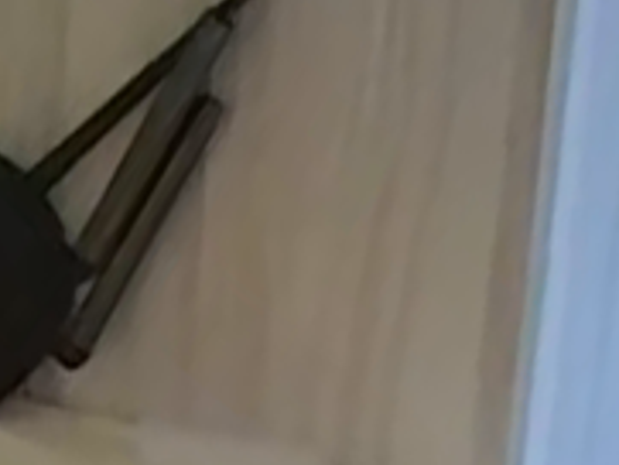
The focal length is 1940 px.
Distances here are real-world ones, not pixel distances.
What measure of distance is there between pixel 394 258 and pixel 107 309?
0.124 meters

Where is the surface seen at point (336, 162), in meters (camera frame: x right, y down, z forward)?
(0.010, -0.027, 0.750)

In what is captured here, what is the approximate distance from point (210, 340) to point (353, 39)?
5.72 inches

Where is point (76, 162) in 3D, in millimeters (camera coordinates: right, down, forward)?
(-94, -28, 784)

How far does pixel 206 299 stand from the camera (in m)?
0.786

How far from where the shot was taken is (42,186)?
79.2 centimetres

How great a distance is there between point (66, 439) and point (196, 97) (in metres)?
0.155

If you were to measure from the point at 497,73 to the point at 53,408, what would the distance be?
0.241 meters

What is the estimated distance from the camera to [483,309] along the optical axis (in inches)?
29.77

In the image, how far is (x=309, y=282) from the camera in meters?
0.774

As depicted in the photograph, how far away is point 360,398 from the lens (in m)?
0.781

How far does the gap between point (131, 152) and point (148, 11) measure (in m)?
0.056

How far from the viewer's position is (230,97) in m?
0.753

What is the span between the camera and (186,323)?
2.599 ft

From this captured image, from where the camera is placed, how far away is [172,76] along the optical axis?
752 millimetres

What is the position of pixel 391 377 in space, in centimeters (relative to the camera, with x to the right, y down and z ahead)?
(3.2, 5.8, 77.6)

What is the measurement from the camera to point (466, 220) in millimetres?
742
